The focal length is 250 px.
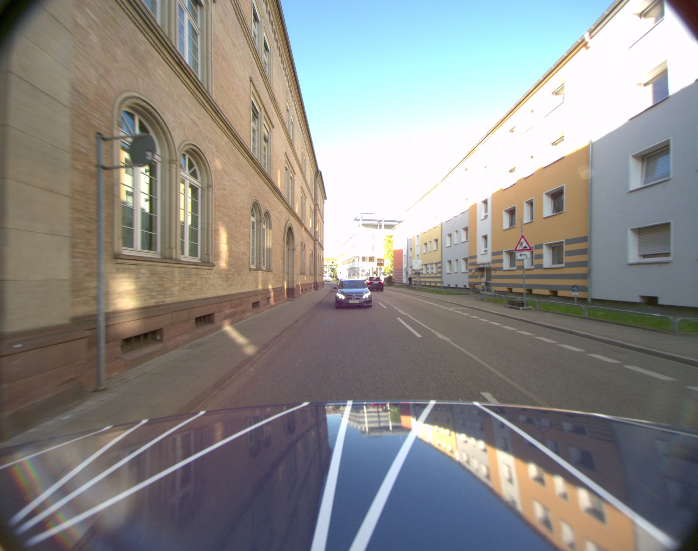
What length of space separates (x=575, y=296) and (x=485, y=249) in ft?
29.5

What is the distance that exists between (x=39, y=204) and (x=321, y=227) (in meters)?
32.3

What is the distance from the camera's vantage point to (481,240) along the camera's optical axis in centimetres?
1959

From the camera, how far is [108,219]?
364cm

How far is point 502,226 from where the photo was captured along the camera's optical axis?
55.3 ft

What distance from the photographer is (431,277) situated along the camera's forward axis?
99.1 ft

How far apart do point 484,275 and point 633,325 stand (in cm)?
1252

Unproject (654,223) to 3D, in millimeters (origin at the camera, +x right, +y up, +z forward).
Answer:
(10535, 1884, 8496)

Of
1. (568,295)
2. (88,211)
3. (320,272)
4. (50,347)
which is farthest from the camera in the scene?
(320,272)

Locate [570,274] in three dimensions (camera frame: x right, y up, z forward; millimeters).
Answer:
(10586, 167, 11767)

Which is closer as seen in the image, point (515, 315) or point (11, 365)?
point (11, 365)

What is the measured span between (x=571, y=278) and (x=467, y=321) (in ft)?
22.2

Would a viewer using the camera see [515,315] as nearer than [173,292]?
No

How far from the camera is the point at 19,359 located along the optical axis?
2333 mm

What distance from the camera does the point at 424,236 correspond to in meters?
32.5

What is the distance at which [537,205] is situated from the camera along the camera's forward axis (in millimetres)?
13796

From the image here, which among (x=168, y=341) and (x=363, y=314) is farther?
(x=363, y=314)

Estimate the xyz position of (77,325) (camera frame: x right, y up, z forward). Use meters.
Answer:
(-3.61, -0.62, 3.24)

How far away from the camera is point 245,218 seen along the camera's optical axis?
8673mm

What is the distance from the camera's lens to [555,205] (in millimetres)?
13188

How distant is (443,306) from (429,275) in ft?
56.3

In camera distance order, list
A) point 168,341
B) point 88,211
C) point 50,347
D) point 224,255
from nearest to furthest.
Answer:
point 50,347
point 88,211
point 168,341
point 224,255

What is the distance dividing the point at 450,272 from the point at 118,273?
2628 centimetres
